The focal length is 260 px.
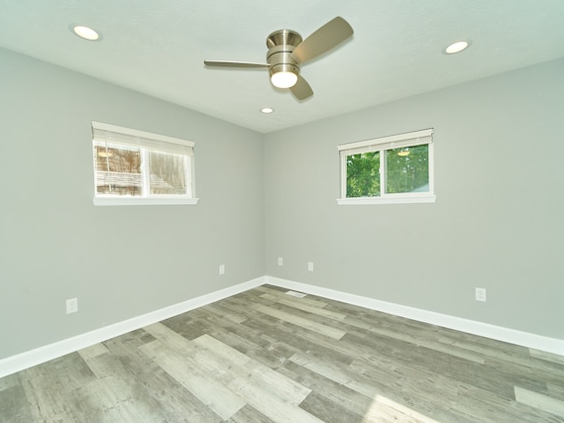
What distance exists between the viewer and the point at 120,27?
1668 millimetres

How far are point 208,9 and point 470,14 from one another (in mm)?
1608

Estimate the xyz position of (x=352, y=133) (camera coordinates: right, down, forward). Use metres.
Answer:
(0.88, -0.99, 3.30)

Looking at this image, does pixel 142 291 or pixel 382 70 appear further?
pixel 142 291

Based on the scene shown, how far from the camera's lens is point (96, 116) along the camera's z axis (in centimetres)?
237

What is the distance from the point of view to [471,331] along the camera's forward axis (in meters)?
2.59

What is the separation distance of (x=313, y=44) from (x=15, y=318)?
9.51 ft

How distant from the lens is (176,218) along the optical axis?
3.03m

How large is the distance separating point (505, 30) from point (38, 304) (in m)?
4.03

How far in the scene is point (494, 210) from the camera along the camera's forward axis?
2.47 metres

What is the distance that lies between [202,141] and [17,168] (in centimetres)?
179

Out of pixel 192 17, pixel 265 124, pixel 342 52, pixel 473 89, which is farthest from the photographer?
pixel 265 124

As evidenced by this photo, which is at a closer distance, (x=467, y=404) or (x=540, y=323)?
(x=467, y=404)

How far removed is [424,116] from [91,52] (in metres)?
3.11

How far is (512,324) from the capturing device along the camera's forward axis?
2418mm

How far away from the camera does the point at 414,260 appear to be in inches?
114

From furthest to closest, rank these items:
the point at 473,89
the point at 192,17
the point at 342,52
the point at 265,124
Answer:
the point at 265,124, the point at 473,89, the point at 342,52, the point at 192,17

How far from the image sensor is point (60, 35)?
5.71ft

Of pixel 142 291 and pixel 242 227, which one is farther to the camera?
pixel 242 227

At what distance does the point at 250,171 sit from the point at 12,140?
2.60 meters

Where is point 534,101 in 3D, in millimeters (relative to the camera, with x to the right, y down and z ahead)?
(2152, -940, 2285)

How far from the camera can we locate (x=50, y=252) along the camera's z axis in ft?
6.91

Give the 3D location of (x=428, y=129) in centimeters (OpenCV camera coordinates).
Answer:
(153, -86, 277)
